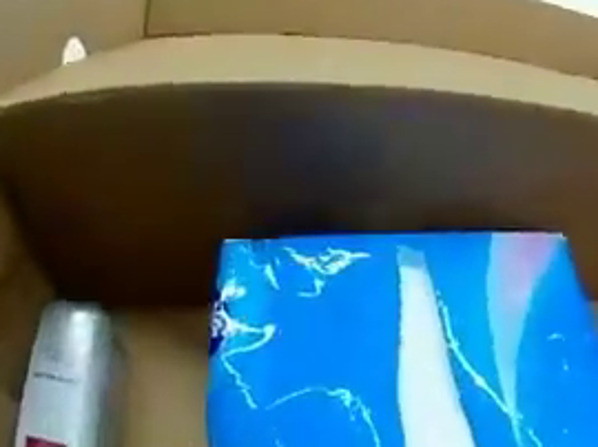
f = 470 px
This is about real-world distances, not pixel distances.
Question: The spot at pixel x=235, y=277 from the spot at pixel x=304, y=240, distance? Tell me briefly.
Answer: Straight line: 0.020 metres.

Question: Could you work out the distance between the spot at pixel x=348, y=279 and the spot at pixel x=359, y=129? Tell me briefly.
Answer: It comes to 0.037 metres.

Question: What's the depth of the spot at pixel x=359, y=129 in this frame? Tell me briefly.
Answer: 0.115 metres, roughly.

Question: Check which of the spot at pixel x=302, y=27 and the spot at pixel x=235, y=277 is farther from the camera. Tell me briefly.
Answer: The farther one is the spot at pixel x=302, y=27.

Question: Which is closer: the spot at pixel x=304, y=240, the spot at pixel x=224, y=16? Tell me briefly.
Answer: The spot at pixel x=304, y=240, it seems.

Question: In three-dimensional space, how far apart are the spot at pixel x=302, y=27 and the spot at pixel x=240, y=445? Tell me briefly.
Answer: Straight line: 0.208 metres.

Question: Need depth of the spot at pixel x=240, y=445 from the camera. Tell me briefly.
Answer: 0.086 metres.

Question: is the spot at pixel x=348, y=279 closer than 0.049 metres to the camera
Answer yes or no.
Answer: No

